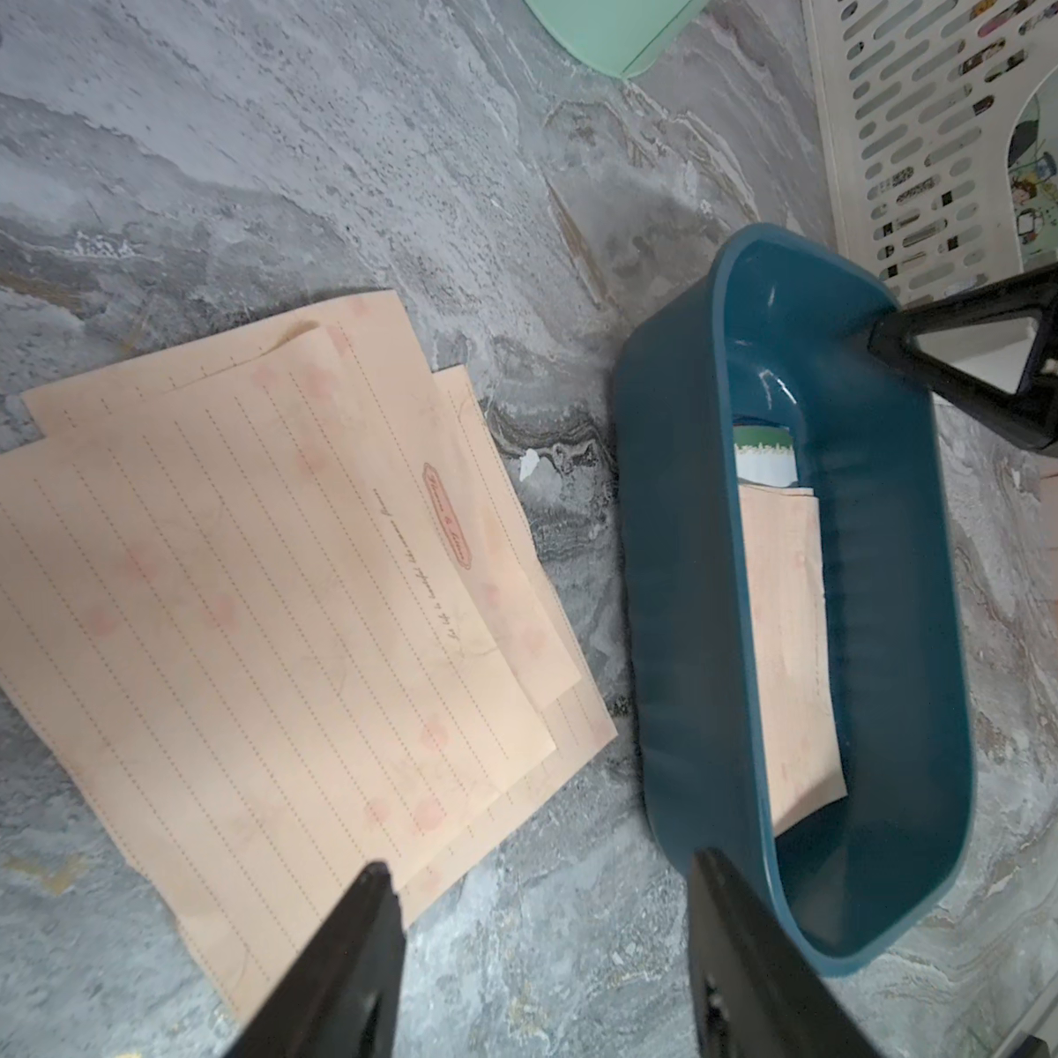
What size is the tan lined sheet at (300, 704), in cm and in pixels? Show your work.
True size ≈ 14.0 cm
Endpoints: (105, 422), (414, 868)
Size in pixels = √((414 − 105)² + (868 − 422)²) = 543 px
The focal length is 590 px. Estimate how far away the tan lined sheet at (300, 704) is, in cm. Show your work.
Depth = focal length × true size / size in pixels = 590 × 14.0 / 543 = 15.2 cm
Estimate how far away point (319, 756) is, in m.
0.166
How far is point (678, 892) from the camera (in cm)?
23.9
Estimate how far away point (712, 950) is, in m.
0.081
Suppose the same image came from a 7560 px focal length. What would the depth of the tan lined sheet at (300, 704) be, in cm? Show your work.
Depth = focal length × true size / size in pixels = 7560 × 14.0 / 543 = 194.9 cm
